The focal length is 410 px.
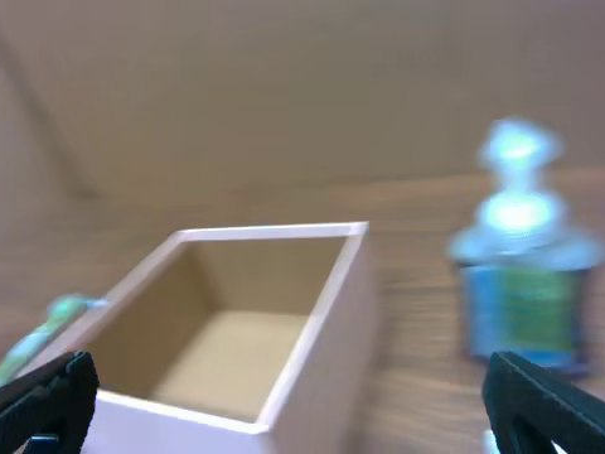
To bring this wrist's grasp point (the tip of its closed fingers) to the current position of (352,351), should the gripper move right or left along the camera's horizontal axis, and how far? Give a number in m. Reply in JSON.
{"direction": "right", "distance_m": 0.039}

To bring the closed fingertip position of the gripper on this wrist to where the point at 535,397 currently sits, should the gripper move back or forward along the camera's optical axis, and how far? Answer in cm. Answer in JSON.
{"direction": "back", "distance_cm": 1.7}

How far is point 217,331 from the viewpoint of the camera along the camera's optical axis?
415mm

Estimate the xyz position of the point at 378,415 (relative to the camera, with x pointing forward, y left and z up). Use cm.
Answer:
(29.3, -5.4, -13.4)

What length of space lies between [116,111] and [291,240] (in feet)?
2.030

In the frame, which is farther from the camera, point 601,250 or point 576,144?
point 576,144

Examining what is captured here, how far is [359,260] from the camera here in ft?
0.994

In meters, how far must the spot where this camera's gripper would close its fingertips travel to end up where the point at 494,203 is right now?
0.205

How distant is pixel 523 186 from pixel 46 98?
38.09 inches

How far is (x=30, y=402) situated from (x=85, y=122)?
923 mm

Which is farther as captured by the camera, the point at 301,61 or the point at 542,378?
the point at 301,61

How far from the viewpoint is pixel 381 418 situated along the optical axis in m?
0.290

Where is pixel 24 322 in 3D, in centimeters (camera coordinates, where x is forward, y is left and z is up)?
(52.5, 37.0, -12.7)

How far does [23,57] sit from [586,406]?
106.4cm

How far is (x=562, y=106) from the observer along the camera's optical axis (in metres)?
0.507

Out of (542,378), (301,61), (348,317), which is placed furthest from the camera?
(301,61)

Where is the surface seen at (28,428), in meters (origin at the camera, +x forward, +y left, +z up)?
(0.071, 0.049, -0.036)

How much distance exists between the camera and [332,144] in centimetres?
65.3

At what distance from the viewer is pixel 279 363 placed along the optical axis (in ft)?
1.167

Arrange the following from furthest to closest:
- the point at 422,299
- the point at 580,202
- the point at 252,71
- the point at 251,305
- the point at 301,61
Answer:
the point at 252,71 → the point at 301,61 → the point at 580,202 → the point at 251,305 → the point at 422,299

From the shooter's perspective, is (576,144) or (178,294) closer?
(178,294)

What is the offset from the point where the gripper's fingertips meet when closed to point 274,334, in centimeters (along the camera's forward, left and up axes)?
(29.7, 2.3, -6.9)

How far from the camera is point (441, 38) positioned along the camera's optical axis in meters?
0.520

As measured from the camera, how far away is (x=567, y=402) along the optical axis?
0.229ft

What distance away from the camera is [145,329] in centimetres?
35.2

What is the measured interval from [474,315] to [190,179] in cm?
65.1
